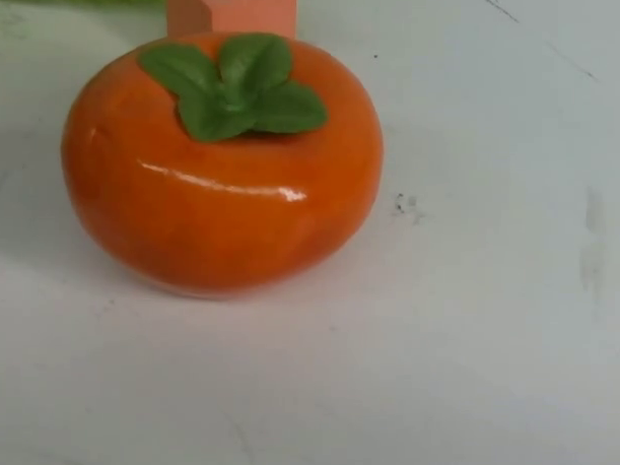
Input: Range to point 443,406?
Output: 255 mm.
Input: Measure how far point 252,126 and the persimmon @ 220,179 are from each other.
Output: 18 mm.
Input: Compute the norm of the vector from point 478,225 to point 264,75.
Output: 93 mm.
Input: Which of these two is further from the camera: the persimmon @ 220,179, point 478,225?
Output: Point 478,225.
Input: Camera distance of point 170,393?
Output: 254 mm.
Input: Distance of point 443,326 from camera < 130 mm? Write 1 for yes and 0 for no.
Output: 0
